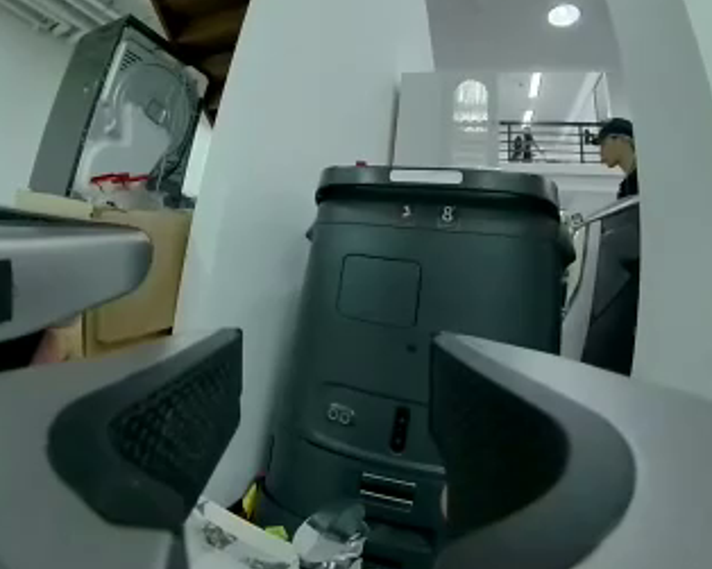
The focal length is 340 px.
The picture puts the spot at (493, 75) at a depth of 147.5 centimetres.
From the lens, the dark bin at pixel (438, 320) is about 62.9 centimetres away.
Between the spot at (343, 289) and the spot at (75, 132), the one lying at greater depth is the spot at (75, 132).
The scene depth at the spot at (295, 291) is 103.1 centimetres.
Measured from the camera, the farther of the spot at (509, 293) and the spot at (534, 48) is the spot at (534, 48).
